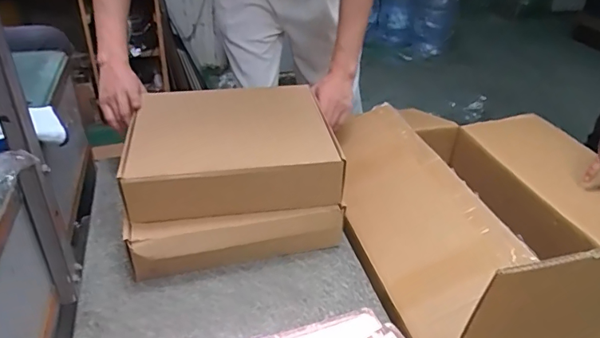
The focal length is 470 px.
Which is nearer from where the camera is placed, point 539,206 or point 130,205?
point 130,205

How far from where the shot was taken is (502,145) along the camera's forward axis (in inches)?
41.64

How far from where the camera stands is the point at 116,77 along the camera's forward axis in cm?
89.9

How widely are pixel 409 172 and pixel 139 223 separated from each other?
482 mm

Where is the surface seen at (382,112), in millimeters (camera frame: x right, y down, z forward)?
(177, -123, 1017)

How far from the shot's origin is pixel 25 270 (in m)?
0.525

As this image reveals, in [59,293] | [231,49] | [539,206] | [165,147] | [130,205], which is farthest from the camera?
[231,49]

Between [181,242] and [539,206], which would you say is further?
[539,206]

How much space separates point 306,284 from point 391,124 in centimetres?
42.3

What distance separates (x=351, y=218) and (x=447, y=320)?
0.955 feet

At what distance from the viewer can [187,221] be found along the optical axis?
70.7 centimetres

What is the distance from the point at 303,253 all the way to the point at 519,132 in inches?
23.62

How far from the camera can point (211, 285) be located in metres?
0.700

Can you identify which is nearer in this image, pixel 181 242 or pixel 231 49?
pixel 181 242

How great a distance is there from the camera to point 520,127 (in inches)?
41.64

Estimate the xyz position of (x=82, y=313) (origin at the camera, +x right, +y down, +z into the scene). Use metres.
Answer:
(-0.297, 0.198, 0.647)

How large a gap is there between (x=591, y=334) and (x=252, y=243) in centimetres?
47.8

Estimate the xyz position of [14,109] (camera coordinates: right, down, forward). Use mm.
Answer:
(-290, -60, 481)

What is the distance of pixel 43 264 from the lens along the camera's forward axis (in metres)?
0.580

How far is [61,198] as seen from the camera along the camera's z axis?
2.191ft

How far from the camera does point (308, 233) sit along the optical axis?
28.87 inches

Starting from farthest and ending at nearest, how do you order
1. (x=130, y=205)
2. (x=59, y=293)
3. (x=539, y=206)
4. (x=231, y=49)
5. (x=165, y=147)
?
1. (x=231, y=49)
2. (x=539, y=206)
3. (x=165, y=147)
4. (x=130, y=205)
5. (x=59, y=293)

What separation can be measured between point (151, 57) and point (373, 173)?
4.690 feet
